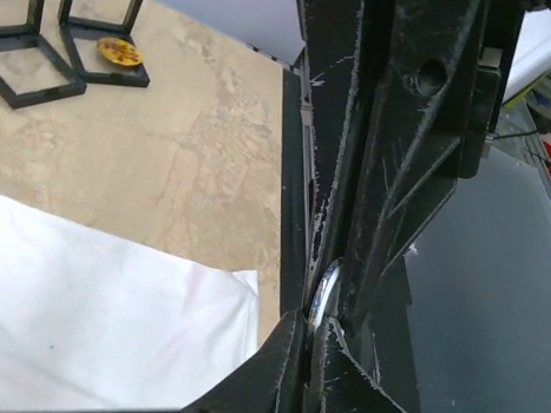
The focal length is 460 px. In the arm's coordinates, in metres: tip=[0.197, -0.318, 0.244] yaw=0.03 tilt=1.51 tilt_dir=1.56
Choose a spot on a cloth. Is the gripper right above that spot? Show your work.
Cloth: pixel (74, 316)
Spot straight below the gripper: (310, 322)
Gap right in the picture ≈ -0.074 m
Gap up in the picture ≈ 0.091 m
Picture right, in the arm's axes = (cos(yaw), sin(yaw)) = (cos(0.03), sin(0.03)) = (1.000, 0.030)
Picture up, in the arm's axes = (-sin(yaw), cos(yaw)) = (-0.030, 1.000)
Move = gap right * picture right + gap up * picture up = -0.074 * (1.000, 0.030) + 0.091 * (-0.030, 1.000) = (-0.077, 0.089) m
Goal = tip + move = (0.197, -0.318) + (-0.077, 0.089) = (0.120, -0.229) m
Distance to move = sqrt((-0.077)^2 + 0.089^2) = 0.118 m
Lined up (within 0.02 m)? 0.118 >= 0.02, so no
